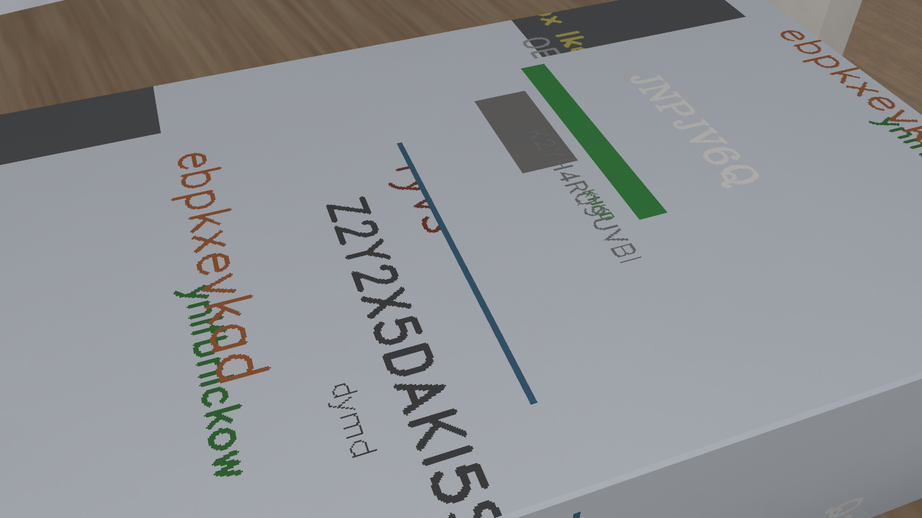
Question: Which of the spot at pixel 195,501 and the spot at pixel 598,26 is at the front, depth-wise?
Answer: the spot at pixel 195,501

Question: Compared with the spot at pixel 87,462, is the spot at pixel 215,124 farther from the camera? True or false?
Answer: true

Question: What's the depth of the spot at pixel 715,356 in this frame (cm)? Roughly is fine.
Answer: 15 cm

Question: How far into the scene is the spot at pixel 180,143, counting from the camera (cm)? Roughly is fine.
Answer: 20 cm

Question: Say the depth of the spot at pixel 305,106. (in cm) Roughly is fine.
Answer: 21 cm

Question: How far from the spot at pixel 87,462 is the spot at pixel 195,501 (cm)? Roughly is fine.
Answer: 2 cm

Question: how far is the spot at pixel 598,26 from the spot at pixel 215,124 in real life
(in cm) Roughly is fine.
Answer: 11 cm

